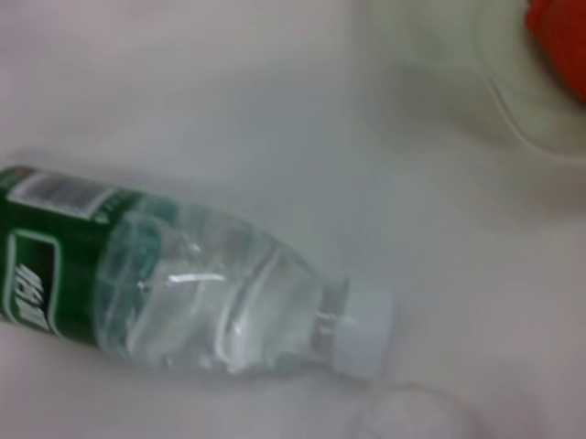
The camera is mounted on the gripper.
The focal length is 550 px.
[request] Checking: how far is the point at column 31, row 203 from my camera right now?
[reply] 20.0cm
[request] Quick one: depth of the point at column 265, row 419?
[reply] 21.3cm
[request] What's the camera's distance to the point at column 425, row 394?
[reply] 21.4cm
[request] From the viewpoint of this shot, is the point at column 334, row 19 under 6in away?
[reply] No
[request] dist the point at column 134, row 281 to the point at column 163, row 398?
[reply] 5.5cm
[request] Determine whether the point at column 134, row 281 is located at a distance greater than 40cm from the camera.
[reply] No
